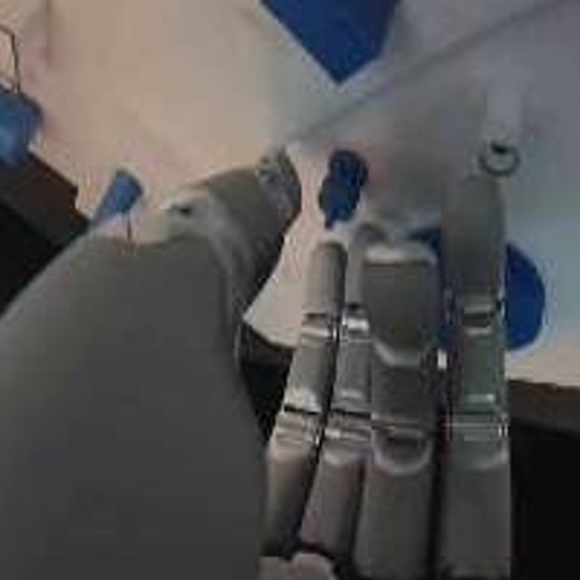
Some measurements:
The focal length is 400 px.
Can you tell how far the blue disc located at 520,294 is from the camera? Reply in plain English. Approximately 12.2cm.
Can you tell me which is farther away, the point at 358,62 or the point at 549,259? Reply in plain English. My answer is the point at 549,259.
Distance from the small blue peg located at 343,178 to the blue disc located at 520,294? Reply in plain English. Roughly 6.7cm.
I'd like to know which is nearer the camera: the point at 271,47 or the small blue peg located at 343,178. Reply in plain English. That's the point at 271,47.
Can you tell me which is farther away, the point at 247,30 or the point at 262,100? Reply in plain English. I'd go with the point at 262,100.
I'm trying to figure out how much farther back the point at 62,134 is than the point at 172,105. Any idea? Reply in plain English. My estimate is 6.6cm.
